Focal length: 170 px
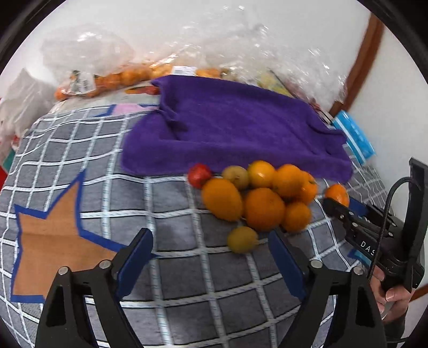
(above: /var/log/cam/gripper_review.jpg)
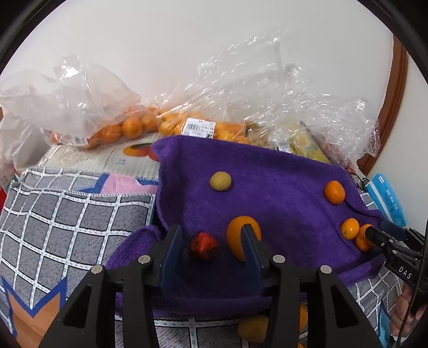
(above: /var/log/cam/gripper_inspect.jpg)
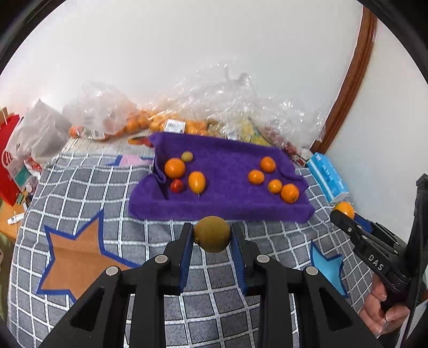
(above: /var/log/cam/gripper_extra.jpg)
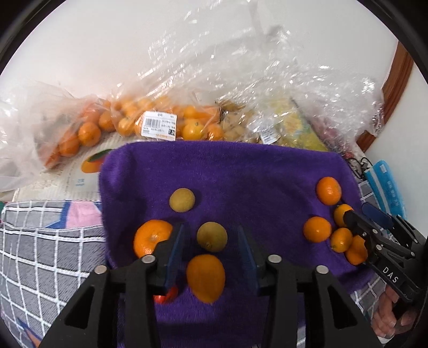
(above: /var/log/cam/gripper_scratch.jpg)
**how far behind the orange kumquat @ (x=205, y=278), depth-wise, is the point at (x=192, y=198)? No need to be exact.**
49 mm

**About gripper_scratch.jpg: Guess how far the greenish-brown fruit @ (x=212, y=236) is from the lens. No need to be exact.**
139 mm

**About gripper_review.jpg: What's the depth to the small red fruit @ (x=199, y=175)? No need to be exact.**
154 mm

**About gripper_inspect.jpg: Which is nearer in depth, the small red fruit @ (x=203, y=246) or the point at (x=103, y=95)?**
the small red fruit @ (x=203, y=246)

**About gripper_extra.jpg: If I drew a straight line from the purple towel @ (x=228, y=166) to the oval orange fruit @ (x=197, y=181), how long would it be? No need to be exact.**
116 mm

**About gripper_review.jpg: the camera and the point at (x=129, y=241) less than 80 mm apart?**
nope

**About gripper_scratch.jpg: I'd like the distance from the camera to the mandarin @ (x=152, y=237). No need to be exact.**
122 mm

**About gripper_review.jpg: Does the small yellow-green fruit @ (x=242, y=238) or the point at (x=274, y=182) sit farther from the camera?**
the point at (x=274, y=182)

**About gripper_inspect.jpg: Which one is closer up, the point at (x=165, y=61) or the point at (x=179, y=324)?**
the point at (x=179, y=324)

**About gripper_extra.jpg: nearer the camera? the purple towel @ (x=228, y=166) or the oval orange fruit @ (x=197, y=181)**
the oval orange fruit

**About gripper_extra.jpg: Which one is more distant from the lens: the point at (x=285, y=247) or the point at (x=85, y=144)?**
the point at (x=85, y=144)

